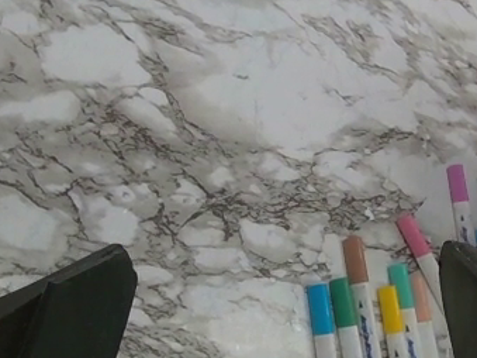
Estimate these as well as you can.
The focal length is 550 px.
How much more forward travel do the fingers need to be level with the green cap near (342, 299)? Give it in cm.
Roughly 8.6 cm ahead of the tips.
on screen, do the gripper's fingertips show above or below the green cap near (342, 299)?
The gripper's fingertips appear above the green cap near (342, 299) in the picture.
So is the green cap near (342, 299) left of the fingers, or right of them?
Right, that's it.
